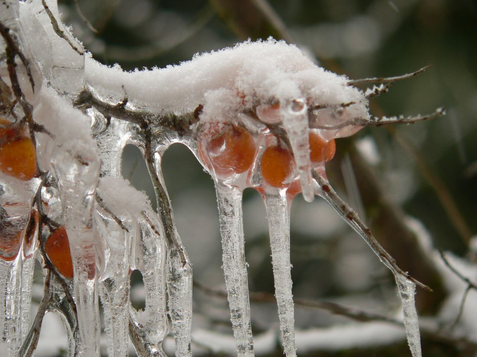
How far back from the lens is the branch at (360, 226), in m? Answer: 0.164m.
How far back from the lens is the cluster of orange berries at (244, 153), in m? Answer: 0.168m.
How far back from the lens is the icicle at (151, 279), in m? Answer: 0.179m.
